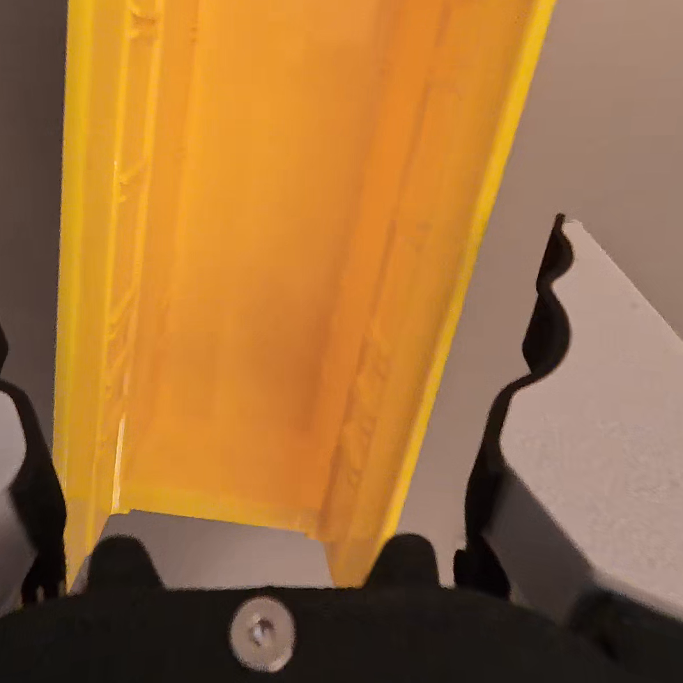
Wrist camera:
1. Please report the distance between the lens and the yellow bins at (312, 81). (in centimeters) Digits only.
20.6
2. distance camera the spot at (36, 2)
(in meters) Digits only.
0.244
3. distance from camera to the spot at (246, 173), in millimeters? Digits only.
222
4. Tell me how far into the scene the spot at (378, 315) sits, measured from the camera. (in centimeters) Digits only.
20.1
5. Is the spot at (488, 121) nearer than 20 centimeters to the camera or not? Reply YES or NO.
YES
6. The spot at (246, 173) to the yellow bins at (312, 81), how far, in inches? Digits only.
1.8
